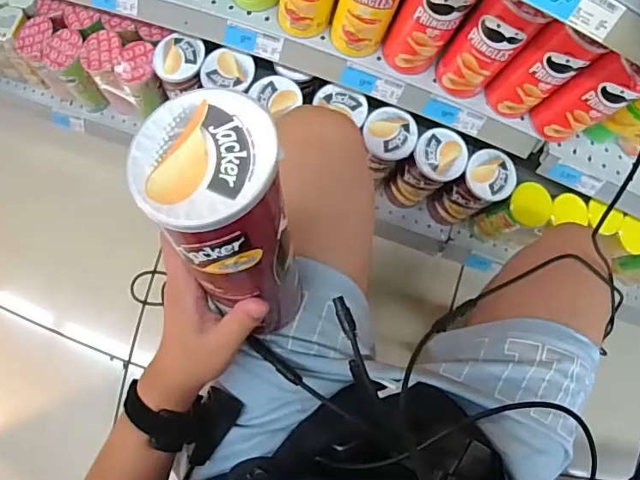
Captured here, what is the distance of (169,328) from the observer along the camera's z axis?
392 millimetres

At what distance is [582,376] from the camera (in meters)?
0.51

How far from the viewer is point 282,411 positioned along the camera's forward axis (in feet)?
1.48

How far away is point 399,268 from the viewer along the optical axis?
3.366 ft

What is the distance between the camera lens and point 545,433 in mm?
479

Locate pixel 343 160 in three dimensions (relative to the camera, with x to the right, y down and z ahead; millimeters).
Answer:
(22, -78, 517)

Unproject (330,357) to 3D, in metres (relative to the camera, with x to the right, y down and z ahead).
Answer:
(0.008, 0.104, 0.467)

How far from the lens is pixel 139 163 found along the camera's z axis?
256 millimetres

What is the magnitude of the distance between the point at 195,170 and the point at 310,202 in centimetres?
24.1

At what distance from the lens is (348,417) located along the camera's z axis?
42.2 cm

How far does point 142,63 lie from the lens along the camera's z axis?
2.433 feet

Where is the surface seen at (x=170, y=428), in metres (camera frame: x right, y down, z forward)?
(-0.127, 0.147, 0.396)

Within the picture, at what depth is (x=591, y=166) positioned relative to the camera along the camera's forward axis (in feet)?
2.14
